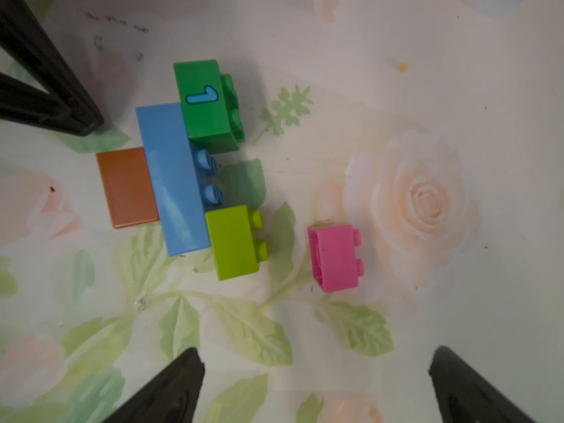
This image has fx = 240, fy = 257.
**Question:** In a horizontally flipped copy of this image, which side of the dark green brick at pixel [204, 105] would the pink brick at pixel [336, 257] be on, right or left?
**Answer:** left

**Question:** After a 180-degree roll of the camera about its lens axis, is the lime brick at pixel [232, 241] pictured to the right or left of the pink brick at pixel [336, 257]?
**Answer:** right

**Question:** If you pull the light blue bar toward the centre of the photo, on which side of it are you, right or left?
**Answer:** right

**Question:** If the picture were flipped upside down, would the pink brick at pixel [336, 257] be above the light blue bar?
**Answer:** yes

